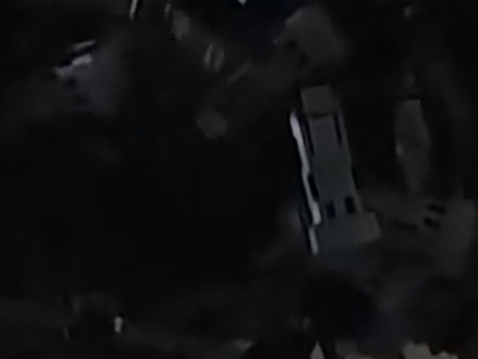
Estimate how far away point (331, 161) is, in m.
0.293
